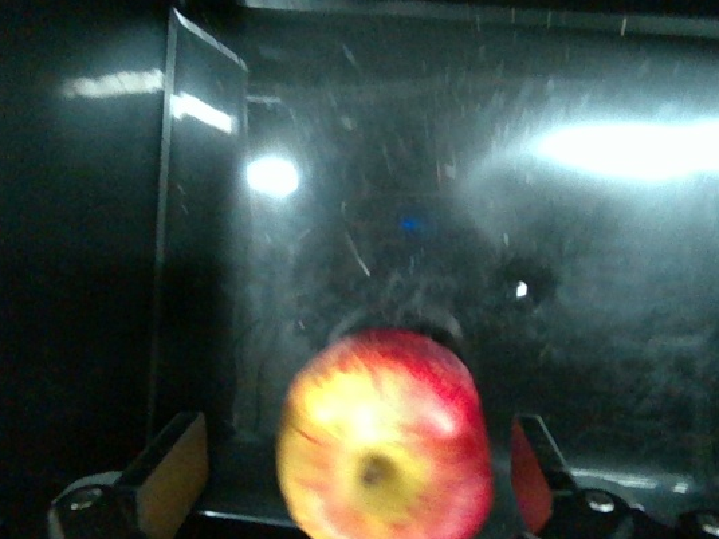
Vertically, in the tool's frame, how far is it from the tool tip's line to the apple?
Up by 0.9 cm.
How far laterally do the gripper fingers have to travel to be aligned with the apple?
Right by 0.8 cm.
